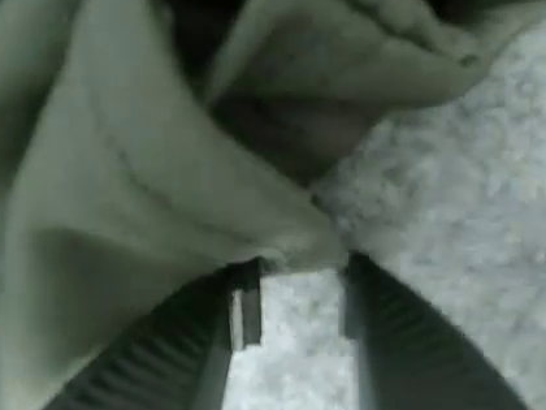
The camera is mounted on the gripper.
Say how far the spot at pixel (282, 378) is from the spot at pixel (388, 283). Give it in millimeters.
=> 41 millimeters
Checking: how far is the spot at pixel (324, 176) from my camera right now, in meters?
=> 0.116 meters
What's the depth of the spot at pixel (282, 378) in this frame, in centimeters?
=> 14.2 centimeters
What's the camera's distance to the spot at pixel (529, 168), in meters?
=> 0.117 meters
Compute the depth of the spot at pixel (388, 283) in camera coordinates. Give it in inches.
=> 4.6 inches
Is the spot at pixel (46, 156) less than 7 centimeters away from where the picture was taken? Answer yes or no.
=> No
